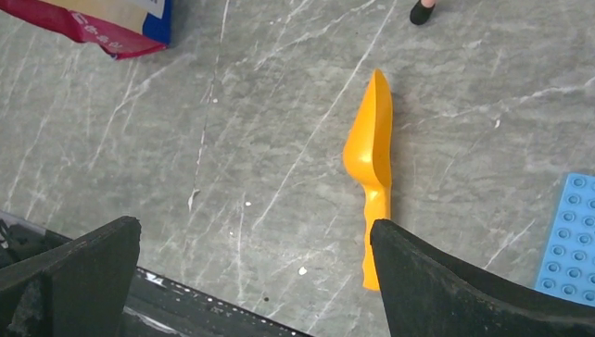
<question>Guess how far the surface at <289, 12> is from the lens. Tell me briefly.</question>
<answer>About 49.2 cm from the camera.</answer>
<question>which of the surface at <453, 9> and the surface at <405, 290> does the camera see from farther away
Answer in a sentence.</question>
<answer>The surface at <453, 9> is the more distant one.</answer>
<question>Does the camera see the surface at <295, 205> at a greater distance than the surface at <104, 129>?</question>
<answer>No</answer>
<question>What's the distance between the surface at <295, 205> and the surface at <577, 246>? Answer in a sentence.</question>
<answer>It comes to 27.9 cm.</answer>
